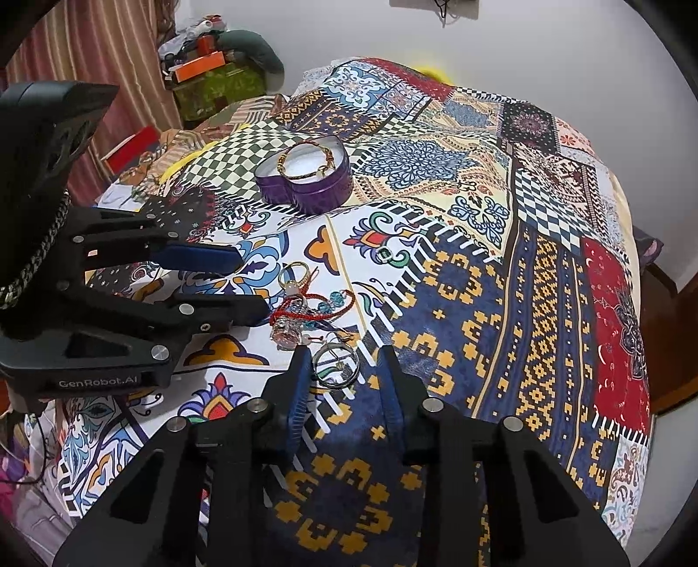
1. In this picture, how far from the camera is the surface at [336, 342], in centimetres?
It's roughly 12.8 cm from the lens.
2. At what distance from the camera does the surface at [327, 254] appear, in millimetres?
Estimated at 167 mm.
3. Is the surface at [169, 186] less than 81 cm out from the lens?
yes
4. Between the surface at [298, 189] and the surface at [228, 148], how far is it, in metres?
Best guess: 0.207 m.
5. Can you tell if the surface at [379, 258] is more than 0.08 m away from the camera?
yes
